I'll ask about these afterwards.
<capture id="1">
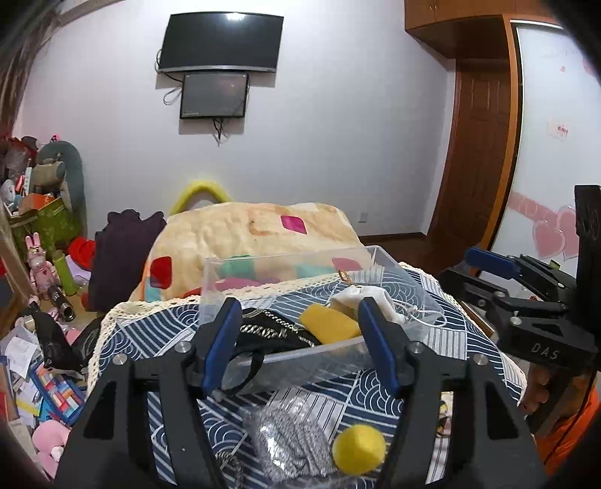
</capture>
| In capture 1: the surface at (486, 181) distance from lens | 1.43 m |
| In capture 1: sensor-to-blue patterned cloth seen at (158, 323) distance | 0.26 m |
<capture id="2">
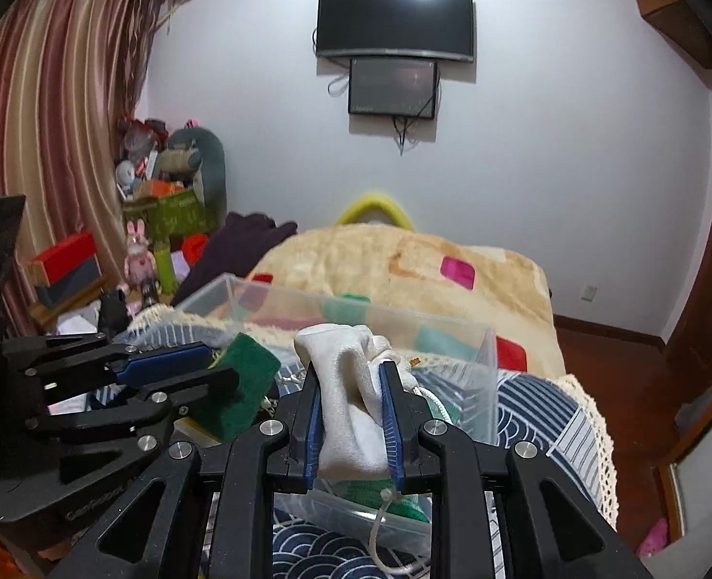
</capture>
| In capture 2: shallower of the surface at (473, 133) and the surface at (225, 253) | The surface at (225, 253) |
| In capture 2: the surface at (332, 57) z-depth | 1.13 m |
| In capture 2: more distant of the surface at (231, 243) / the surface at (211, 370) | The surface at (231, 243) |
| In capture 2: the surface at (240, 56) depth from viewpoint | 1.19 m |
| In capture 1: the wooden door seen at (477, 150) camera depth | 1.47 m |
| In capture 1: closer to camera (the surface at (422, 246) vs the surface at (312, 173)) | The surface at (312, 173) |
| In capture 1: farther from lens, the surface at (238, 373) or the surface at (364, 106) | The surface at (364, 106) |
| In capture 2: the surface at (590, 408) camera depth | 0.20 m |
